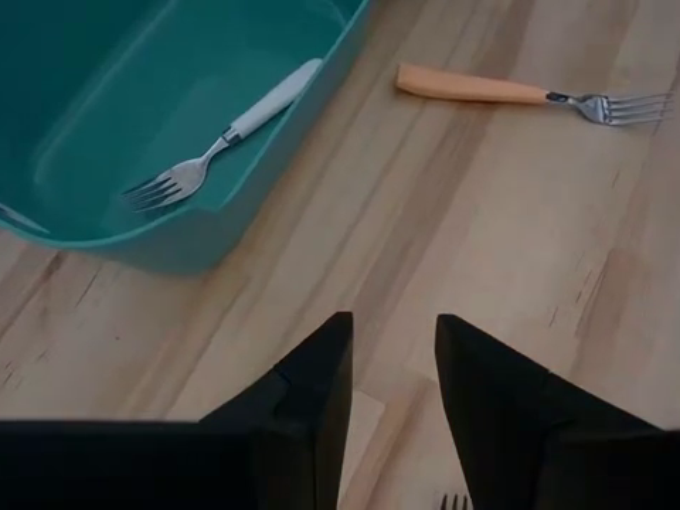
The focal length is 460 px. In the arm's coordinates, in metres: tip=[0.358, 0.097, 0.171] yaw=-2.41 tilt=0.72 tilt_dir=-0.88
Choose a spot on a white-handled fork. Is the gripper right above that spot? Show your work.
White-handled fork: pixel (224, 135)
Spot straight below the gripper: (369, 398)
Gap right in the picture: about -0.099 m
Gap up in the picture: about 0.170 m
Picture right, in the arm's axes = (cos(yaw), sin(yaw)) = (cos(-2.41), sin(-2.41)) = (-0.744, -0.668)
Picture up, in the arm's axes = (-sin(yaw), cos(yaw)) = (0.668, -0.744)
Move = gap right * picture right + gap up * picture up = -0.099 * (-0.744, -0.668) + 0.170 * (0.668, -0.744) = (0.187, -0.060) m
Target = tip + move = (0.358, 0.097) + (0.187, -0.060) = (0.545, 0.037) m
Length of the move = sqrt(0.187^2 + (-0.060)^2) = 0.196 m
Lined up (within 0.02 m)? 0.196 >= 0.02, so no
